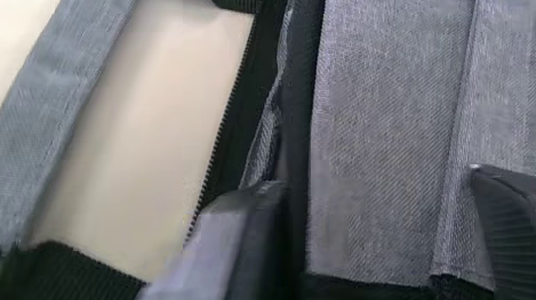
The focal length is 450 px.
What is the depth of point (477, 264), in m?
0.09
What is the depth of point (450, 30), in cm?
12.2
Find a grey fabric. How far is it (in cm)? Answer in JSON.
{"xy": [13, 165], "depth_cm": 9.1}
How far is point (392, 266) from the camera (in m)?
0.09
